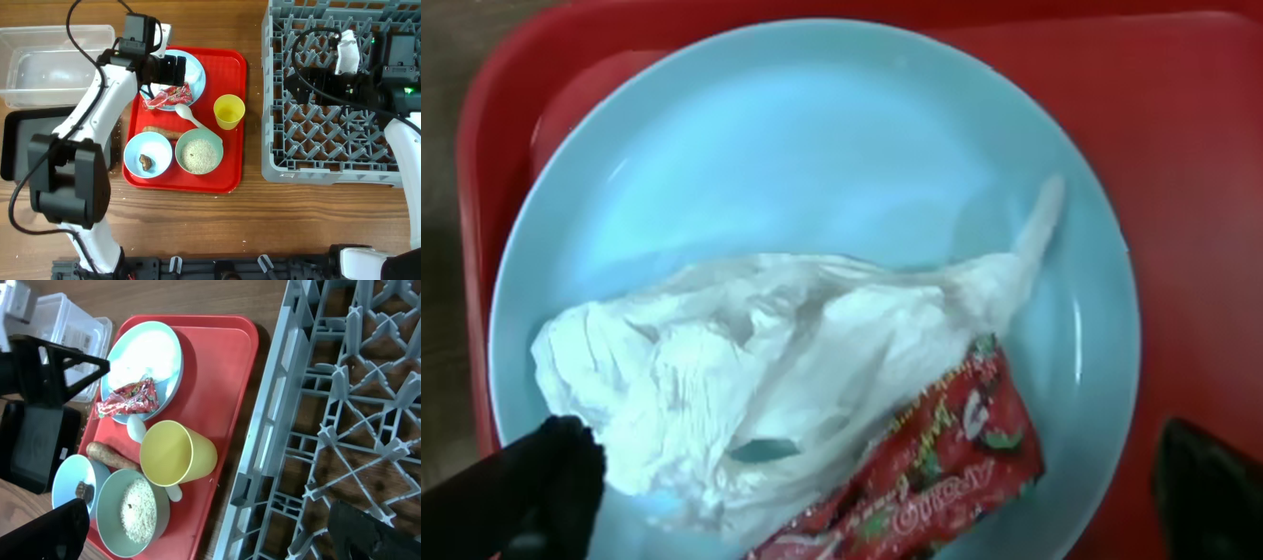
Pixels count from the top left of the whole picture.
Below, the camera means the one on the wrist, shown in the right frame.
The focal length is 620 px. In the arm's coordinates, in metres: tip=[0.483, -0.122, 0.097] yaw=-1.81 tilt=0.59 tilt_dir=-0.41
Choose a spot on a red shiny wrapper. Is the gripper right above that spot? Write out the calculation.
Red shiny wrapper: at (934, 467)
Where the gripper would land: (841, 386)
Error right in the image ≈ 0.025 m
Error up in the image ≈ -0.021 m
Image right, in the arm's axes = (cos(yaw), sin(yaw)) = (cos(-1.81), sin(-1.81)) = (-0.237, -0.972)
Image up, in the arm's axes = (-sin(yaw), cos(yaw)) = (0.972, -0.237)
Move = error right · image right + error up · image up = 0.025 · (-0.237, -0.972) + (-0.021) · (0.972, -0.237) = (-0.026, -0.019) m
Goal = tip + move = (0.483, -0.122) + (-0.026, -0.019) = (0.457, -0.141) m
Distance to move = √((-0.026)² + (-0.019)²) = 0.032 m
Lined up (within 0.02 m)? 0.032 ≥ 0.02, so no
